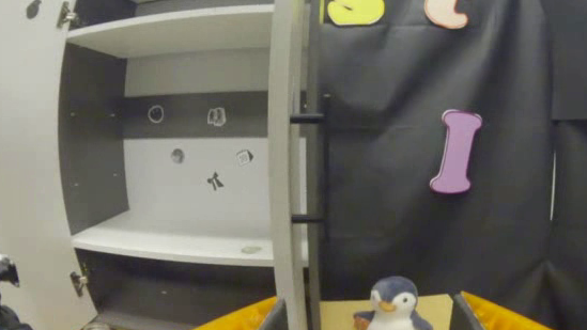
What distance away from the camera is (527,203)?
911 mm

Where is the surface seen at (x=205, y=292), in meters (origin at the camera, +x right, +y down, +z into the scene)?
(-0.227, 0.346, 0.767)

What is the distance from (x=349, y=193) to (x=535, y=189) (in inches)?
24.41

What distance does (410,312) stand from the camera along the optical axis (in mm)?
639

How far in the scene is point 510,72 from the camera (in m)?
0.894

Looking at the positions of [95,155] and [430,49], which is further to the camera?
[430,49]

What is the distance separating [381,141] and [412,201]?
224 millimetres

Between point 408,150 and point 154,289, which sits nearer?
point 154,289

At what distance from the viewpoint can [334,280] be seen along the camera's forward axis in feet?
3.304

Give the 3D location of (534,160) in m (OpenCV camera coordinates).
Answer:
(0.763, -0.018, 0.895)

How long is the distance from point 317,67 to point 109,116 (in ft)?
1.660

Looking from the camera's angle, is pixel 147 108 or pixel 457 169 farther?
pixel 457 169

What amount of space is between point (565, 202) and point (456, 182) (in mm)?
404

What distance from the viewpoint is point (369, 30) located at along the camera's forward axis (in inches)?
37.25

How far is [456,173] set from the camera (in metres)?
0.939

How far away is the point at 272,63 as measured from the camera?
0.831 ft

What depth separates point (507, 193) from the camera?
921 millimetres

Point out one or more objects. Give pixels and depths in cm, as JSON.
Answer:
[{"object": "plush penguin", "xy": [391, 321], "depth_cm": 64.3}]
